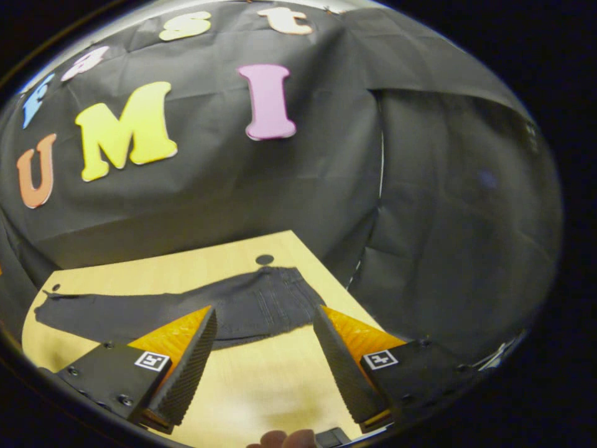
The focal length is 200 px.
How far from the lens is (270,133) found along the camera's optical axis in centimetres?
54.4

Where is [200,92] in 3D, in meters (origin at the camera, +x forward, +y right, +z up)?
(0.404, -0.258, 0.443)

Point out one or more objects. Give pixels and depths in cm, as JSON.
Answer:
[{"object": "light wooden desk", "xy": [263, 379], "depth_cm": 20.5}]

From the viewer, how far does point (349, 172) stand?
699 millimetres

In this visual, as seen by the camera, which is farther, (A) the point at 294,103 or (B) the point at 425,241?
(B) the point at 425,241

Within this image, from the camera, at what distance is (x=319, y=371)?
0.22 metres

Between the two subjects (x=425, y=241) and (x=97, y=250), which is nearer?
(x=97, y=250)

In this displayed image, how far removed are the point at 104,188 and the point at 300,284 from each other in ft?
2.12

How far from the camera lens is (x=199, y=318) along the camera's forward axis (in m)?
0.11

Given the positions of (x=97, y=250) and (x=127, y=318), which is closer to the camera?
(x=127, y=318)

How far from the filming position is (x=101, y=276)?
0.40 meters

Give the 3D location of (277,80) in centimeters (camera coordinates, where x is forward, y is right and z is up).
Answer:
(47.2, -3.8, 51.5)

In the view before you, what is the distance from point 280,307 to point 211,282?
0.684ft

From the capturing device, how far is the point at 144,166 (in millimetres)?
418

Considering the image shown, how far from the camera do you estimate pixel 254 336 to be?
290mm

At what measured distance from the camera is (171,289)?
0.41m

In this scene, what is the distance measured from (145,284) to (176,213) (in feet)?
0.87

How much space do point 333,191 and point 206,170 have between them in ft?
1.46
